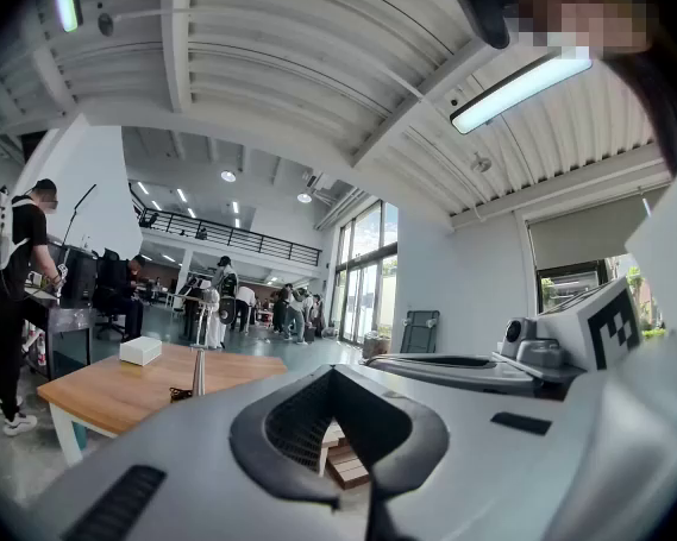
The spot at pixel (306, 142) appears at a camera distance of 162.1 cm.
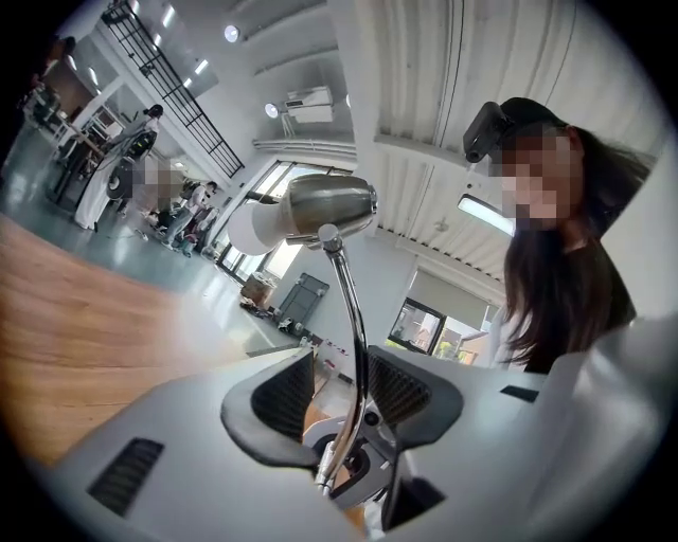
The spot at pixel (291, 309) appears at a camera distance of 293.6 cm.
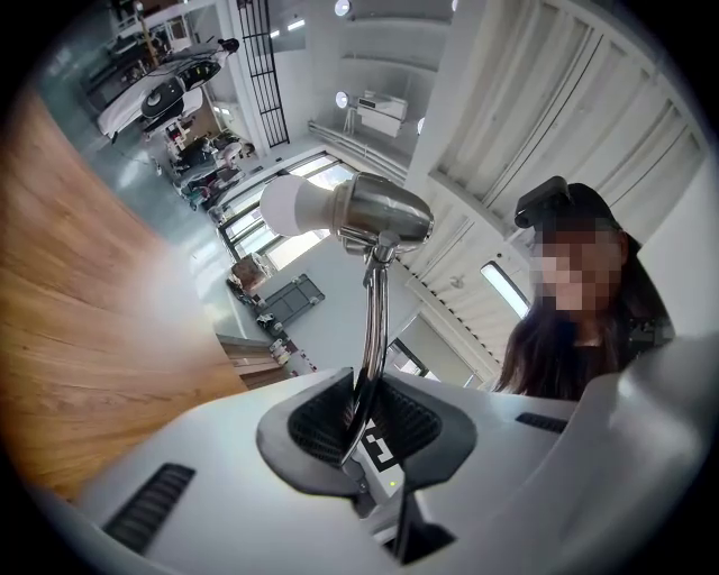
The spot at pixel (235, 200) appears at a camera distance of 415.1 cm.
